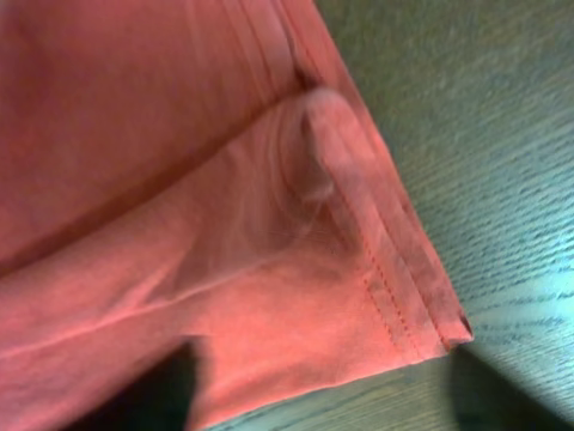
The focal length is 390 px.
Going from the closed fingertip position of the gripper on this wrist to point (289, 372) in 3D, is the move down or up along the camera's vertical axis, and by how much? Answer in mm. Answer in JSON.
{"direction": "down", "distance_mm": 31}

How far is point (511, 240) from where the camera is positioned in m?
0.130

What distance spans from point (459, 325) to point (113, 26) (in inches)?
6.42

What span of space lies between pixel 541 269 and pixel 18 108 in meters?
0.200

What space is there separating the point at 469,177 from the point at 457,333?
0.199ft

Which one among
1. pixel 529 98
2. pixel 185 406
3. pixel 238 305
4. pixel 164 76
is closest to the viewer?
pixel 185 406

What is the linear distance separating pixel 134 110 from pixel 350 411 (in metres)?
0.148

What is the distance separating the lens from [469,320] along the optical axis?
0.142 metres

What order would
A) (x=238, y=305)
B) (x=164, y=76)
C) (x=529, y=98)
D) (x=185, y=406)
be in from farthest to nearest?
(x=238, y=305) > (x=164, y=76) > (x=529, y=98) > (x=185, y=406)

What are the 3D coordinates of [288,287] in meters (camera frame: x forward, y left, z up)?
(0.150, -0.001, -0.028)

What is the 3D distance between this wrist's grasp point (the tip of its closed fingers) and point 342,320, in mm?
55

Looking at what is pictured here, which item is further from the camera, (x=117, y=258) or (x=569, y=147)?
(x=117, y=258)

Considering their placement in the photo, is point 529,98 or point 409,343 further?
point 409,343

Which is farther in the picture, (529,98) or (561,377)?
(561,377)

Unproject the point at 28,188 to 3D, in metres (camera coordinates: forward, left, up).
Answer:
(0.161, 0.101, 0.011)

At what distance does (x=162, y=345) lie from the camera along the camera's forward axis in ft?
0.558

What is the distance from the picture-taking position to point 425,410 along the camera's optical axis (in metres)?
0.157

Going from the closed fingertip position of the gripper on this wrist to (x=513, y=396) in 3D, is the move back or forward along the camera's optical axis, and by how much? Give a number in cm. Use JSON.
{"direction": "back", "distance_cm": 3.3}

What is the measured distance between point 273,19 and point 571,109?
0.324 feet

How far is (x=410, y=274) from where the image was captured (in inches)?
5.40

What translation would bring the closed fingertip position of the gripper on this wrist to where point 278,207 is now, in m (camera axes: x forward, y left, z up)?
(0.044, 0.011, 0.037)

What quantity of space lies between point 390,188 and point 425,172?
0.013 meters

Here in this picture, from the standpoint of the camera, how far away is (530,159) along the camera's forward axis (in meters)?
0.121

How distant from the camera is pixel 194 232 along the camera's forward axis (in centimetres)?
15.0

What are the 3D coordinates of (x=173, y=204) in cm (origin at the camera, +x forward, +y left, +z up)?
(14.9, 4.2, 0.4)

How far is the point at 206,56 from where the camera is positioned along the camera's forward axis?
5.18 inches

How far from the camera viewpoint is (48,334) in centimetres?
17.6
